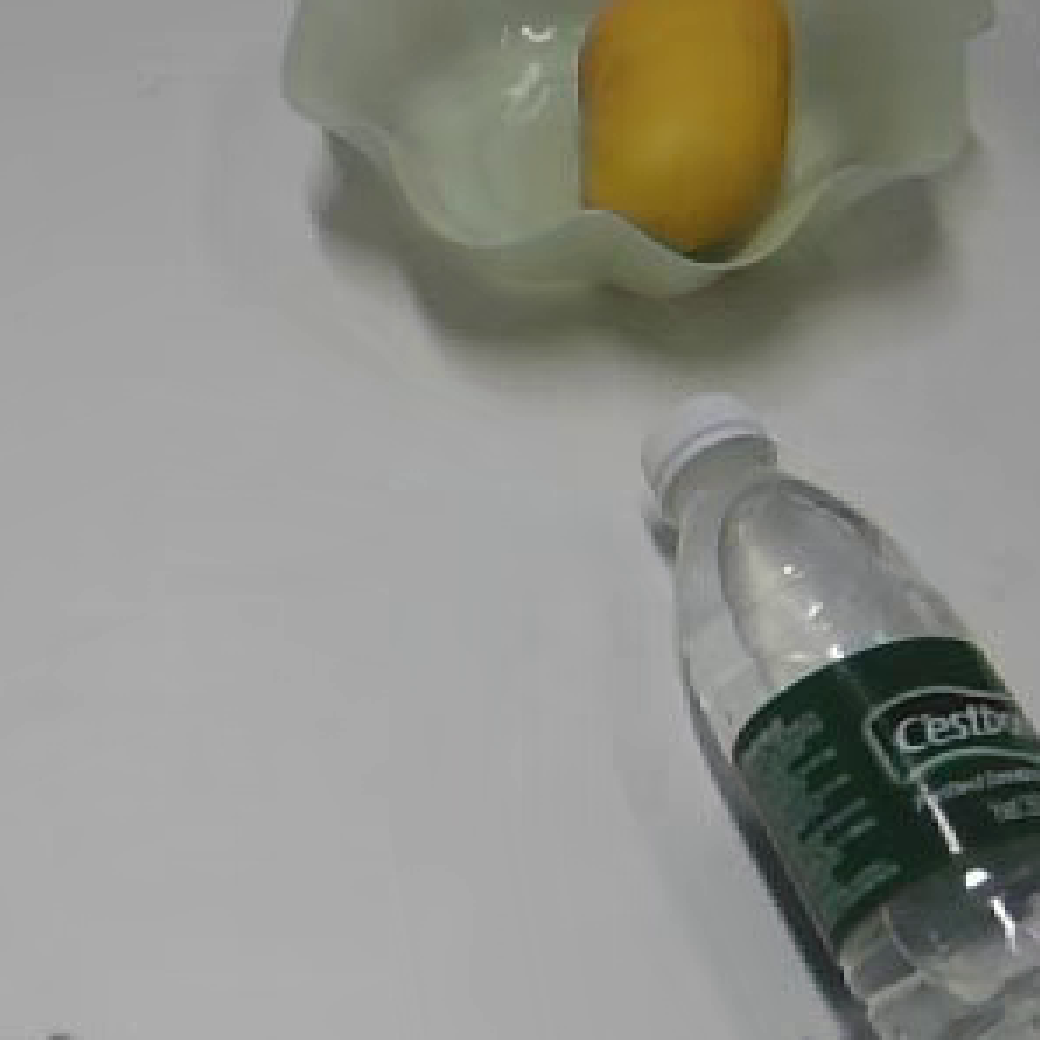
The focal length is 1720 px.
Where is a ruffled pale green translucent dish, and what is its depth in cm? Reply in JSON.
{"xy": [432, 43], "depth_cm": 56.8}
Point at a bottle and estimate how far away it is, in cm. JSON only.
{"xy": [961, 884], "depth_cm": 33.7}
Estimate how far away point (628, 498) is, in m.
0.47
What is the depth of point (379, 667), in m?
0.43
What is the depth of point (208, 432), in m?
0.49
